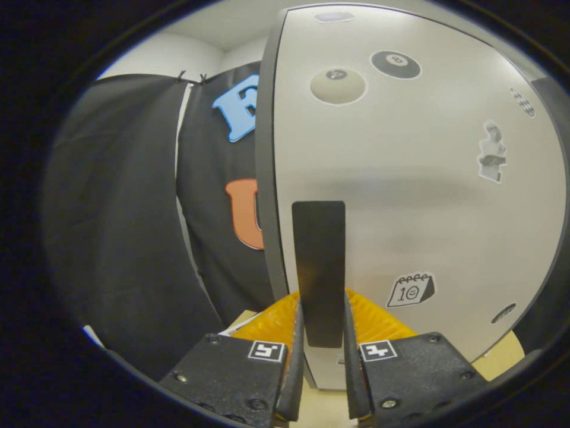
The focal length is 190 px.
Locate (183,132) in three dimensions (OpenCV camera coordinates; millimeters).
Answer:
(-608, -525, 914)

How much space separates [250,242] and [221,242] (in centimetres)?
17.9

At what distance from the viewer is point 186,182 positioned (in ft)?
3.10

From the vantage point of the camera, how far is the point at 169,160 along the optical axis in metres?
0.86

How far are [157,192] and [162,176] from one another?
96 mm

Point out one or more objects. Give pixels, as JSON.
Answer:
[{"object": "calendar sticker", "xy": [411, 290]}, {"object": "pale billiard ball", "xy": [338, 85]}, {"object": "door handle", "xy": [319, 270]}, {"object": "dark billiard ball", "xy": [395, 64]}]

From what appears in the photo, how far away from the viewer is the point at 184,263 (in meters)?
0.92

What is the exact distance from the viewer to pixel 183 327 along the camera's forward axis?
2.601ft

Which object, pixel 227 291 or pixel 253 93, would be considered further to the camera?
pixel 227 291

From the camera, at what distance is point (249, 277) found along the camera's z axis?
913 millimetres

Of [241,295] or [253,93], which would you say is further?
[241,295]

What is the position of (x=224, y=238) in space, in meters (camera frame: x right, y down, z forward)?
(-0.300, 0.134, 0.923)

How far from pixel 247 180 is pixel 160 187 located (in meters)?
0.46

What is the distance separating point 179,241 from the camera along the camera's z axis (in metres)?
0.91

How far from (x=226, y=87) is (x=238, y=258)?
1.02 meters

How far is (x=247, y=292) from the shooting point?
3.059 ft

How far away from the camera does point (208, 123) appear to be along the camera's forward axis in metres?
0.86
